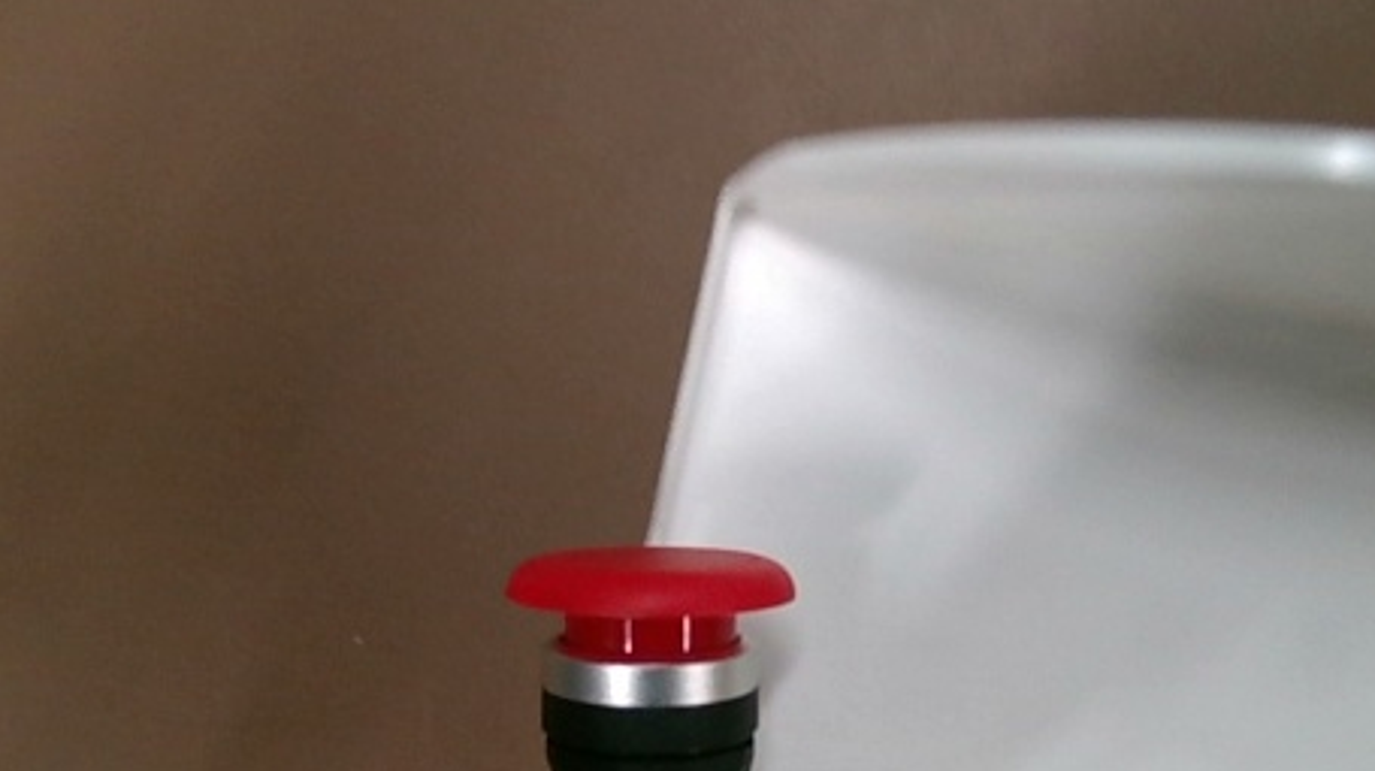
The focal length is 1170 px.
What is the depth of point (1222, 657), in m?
0.205
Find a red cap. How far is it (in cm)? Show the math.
Location: (642, 603)
Edges: (518, 604), (784, 604)
Size in the image = 784 − 518 = 266 px
Real size ≈ 3.5 cm
Distance = focal length × real size ÷ size in the image = 1170 × 3.5 ÷ 266 = 15.4 cm
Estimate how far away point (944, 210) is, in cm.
21.1
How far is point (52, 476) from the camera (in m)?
0.359
